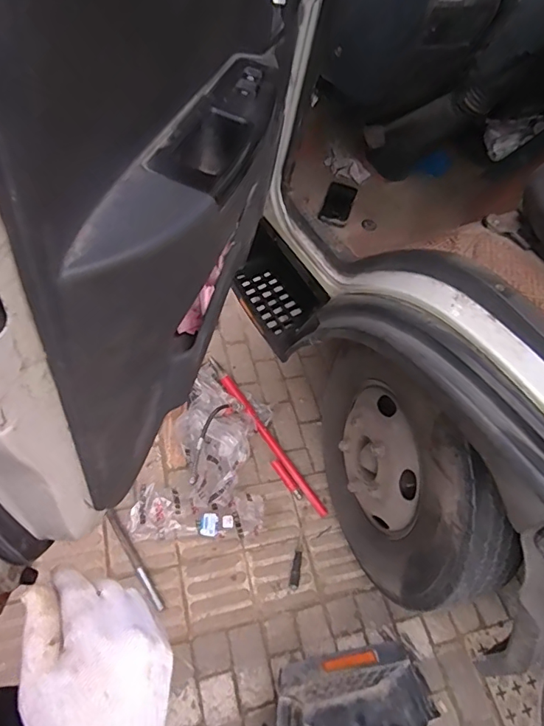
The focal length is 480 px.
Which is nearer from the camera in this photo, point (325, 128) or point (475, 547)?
point (475, 547)

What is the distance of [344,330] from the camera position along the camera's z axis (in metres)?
1.042

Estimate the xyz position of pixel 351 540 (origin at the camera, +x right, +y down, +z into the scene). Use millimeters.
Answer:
(245, 549, 1490)

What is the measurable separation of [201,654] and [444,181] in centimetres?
153.0

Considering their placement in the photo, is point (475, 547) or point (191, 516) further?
point (191, 516)

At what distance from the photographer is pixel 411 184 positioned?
4.638ft

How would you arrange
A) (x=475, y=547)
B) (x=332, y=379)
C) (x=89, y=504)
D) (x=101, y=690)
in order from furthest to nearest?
(x=332, y=379), (x=475, y=547), (x=89, y=504), (x=101, y=690)

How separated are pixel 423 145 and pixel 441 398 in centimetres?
75.5

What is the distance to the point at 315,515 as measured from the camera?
1.603m

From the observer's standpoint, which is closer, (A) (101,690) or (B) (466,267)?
(A) (101,690)

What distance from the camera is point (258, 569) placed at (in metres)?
1.471

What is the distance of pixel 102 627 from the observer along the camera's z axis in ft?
1.120

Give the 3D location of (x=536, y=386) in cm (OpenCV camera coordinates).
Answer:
(45.6, 4.1, 82.7)

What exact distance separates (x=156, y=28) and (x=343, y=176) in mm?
1128

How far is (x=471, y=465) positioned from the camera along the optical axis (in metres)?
0.980

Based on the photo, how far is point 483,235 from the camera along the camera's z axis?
960mm

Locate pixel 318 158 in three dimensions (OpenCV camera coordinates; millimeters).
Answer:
(133, -582, 1369)

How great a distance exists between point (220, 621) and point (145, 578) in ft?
0.805

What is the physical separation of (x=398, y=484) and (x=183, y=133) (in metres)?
1.056

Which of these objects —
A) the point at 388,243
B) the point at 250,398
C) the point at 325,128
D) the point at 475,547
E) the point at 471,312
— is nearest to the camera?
the point at 471,312

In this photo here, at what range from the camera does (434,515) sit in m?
1.065

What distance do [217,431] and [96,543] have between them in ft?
1.648

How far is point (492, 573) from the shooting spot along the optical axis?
1.022 meters
